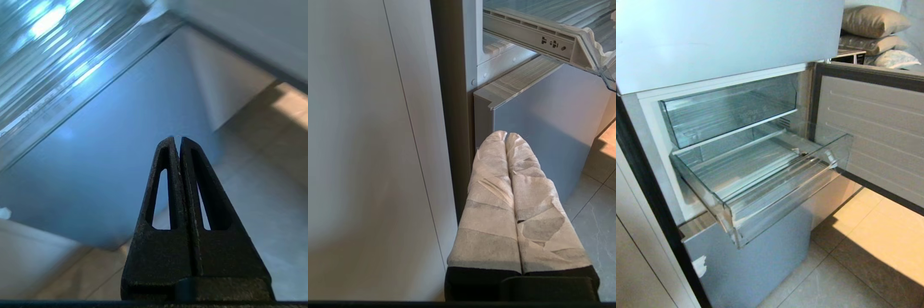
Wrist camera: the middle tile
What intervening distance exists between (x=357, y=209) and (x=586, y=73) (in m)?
0.57

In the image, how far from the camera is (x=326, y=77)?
31.0cm

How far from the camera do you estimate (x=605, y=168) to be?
133.0 centimetres

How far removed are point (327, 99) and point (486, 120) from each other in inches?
9.22

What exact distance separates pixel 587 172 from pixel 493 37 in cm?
104.7

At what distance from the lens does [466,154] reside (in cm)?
56.7

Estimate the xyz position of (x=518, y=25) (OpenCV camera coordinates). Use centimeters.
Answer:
(8.4, -19.0, 40.8)

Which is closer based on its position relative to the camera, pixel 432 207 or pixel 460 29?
pixel 460 29

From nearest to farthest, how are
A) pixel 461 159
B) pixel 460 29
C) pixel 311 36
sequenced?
pixel 311 36
pixel 460 29
pixel 461 159

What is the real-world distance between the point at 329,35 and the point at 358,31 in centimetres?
3.1

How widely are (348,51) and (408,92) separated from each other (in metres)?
0.10

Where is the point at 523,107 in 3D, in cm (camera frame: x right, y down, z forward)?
(11.1, -8.4, 49.3)

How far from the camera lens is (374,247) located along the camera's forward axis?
52.0 centimetres

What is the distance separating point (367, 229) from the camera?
0.48m

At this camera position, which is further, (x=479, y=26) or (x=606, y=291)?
(x=606, y=291)

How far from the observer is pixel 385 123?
0.40 m

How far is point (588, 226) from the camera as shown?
112.0 centimetres

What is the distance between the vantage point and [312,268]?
43.4cm

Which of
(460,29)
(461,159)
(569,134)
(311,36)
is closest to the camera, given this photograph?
(311,36)

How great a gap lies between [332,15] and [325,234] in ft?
0.97

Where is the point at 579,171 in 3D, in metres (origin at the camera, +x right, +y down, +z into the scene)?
(0.472, 0.071, 1.091)

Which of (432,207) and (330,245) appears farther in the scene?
(432,207)

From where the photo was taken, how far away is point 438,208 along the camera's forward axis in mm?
617
